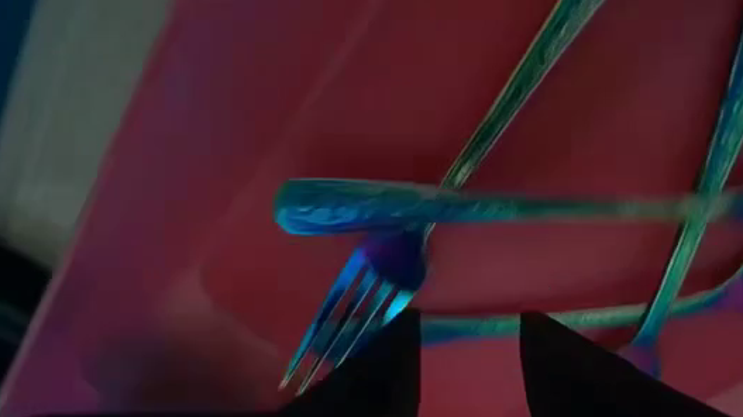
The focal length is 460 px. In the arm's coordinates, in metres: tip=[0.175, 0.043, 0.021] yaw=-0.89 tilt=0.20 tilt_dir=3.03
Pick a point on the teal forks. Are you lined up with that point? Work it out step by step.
Teal forks: pixel (506, 209)
Spot straight below the gripper: (488, 256)
Error right in the image ≈ 0.005 m
Error up in the image ≈ 0.017 m
Image right, in the arm's axes = (cos(yaw), sin(yaw)) = (cos(-0.89), sin(-0.89)) = (0.629, -0.777)
Image up, in the arm's axes = (-sin(yaw), cos(yaw)) = (0.777, 0.629)
Move = error right × image right + error up × image up = 0.005 × (0.629, -0.777) + 0.017 × (0.777, 0.629) = (0.016, 0.007) m
New position = tip + move = (0.175, 0.043) + (0.016, 0.007) = (0.191, 0.050) m
Distance to move = √(0.016² + 0.007²) = 0.017 m
Lined up (within 0.02 m)? 0.017 < 0.02, so yes
